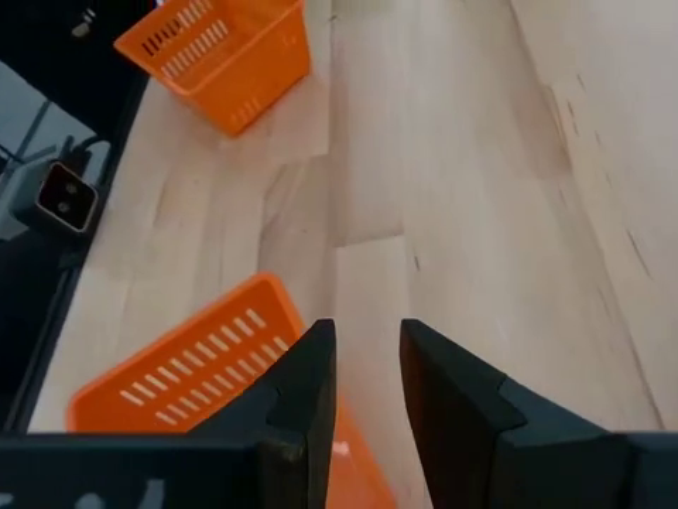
Of the point at [435, 106] and the point at [581, 299], the shallower in depth is the point at [581, 299].
Comparing the point at [123, 231] with the point at [17, 94], the nearer to the camera is the point at [123, 231].
distance from the point at [435, 106] to the point at [17, 94] is roughly 2997 millimetres
Seen from the camera, the point at [7, 95] lies at a depth of 2522 millimetres.
